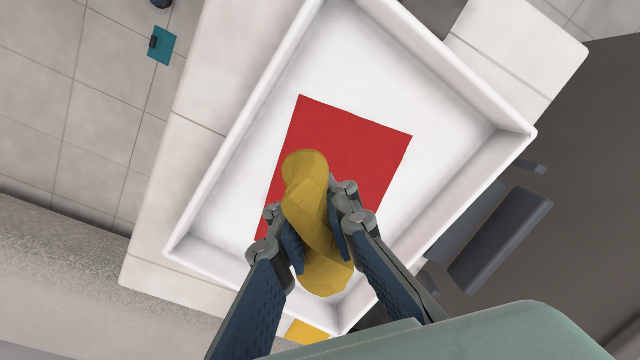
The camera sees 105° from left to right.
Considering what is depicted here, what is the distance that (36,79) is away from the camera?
1.062m

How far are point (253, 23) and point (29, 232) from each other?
140.4cm

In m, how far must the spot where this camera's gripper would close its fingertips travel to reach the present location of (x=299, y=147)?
0.250

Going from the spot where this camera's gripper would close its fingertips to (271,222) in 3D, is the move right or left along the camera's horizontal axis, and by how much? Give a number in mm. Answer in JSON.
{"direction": "left", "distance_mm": 25}

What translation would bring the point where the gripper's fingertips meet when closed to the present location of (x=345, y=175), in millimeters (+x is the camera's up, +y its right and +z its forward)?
(23, 48, 258)

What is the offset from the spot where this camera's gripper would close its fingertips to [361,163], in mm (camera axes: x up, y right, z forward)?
(44, 75, 253)

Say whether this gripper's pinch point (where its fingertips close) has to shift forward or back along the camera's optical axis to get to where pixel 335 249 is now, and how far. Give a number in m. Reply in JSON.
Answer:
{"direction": "back", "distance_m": 0.039}

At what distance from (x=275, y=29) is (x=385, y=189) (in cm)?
30.9

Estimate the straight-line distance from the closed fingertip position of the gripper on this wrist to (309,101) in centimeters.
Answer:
25.4

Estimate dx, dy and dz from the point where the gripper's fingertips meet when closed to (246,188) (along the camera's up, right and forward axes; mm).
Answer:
(1, -124, 260)

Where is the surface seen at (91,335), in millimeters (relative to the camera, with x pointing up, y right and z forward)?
(-675, -992, 1072)

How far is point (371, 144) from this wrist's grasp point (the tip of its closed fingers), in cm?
26.9

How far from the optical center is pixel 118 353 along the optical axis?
111.5 centimetres

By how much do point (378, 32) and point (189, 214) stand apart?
0.385 m

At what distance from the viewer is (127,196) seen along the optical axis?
4.138 ft

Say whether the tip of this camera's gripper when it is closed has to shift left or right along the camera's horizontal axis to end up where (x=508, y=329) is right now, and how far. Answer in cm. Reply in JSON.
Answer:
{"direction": "right", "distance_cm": 3.2}

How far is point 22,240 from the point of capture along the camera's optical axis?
101.5cm

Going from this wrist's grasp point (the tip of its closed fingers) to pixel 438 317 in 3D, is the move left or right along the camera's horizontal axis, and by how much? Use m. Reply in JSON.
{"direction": "right", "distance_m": 0.036}

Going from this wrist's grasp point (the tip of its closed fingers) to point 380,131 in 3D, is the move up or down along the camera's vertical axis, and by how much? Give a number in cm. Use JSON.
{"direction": "up", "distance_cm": 9.5}

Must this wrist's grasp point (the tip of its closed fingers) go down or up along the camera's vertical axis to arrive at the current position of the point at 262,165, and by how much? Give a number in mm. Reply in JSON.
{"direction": "up", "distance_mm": 40}
